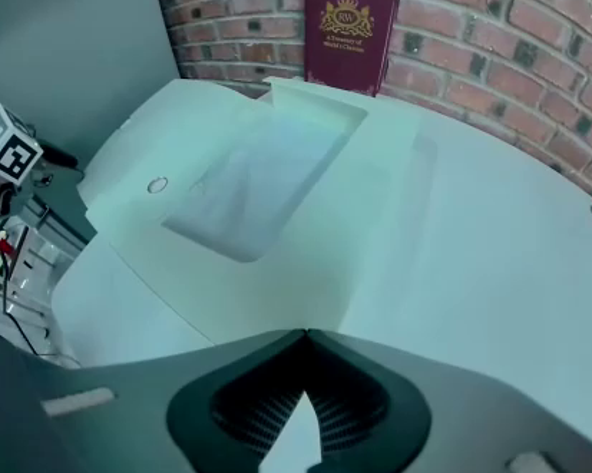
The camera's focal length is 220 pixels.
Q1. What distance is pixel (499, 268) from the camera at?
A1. 17.8 cm or so.

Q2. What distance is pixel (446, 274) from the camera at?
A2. 18.1 cm or so.

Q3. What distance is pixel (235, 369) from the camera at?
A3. 7.1 cm or so.

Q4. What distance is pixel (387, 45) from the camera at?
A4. 26.9 cm or so.

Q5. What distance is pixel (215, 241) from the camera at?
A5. 20.5 cm or so.

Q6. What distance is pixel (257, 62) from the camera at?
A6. 43.7 cm or so.

